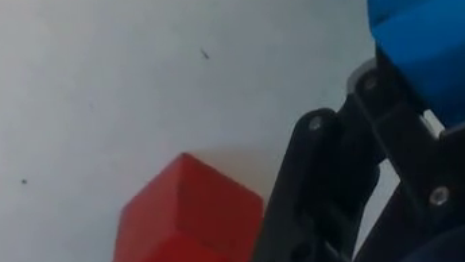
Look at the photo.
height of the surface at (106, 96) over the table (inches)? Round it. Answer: Its height is 0 inches.
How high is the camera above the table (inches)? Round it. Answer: The camera is at 11 inches.
